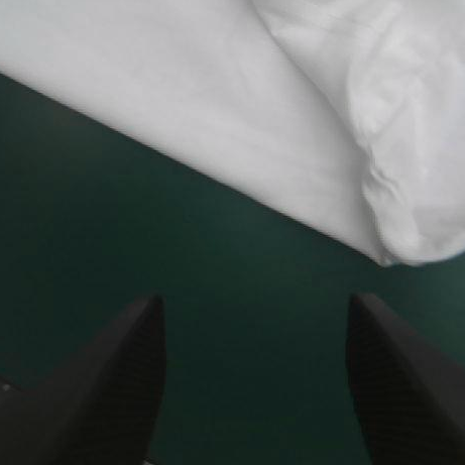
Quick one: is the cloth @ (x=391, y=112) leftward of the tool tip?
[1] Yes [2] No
2
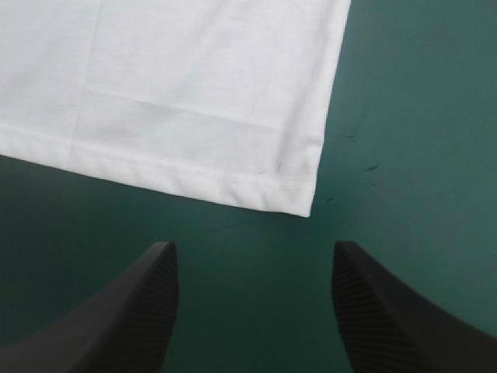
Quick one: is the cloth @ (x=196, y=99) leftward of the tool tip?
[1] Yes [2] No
1
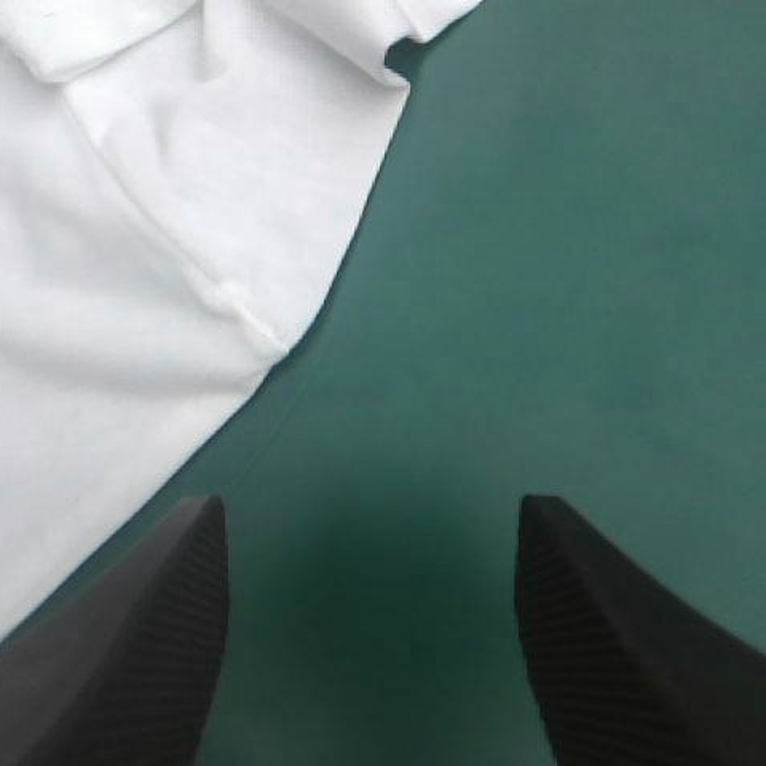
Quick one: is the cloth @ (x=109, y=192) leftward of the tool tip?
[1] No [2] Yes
2
